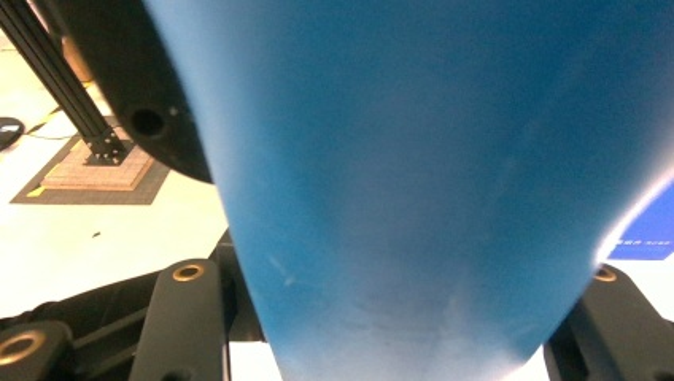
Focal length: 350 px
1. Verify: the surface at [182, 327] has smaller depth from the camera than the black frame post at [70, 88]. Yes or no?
yes
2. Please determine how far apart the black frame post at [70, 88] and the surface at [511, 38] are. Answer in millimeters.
I'd say 1962 mm.
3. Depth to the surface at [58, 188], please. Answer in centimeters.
Its depth is about 156.2 cm.
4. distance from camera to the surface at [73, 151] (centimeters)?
175.9 cm.
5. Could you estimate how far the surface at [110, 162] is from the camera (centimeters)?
That's 165.7 cm.
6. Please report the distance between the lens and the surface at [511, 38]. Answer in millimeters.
I'd estimate 35 mm.
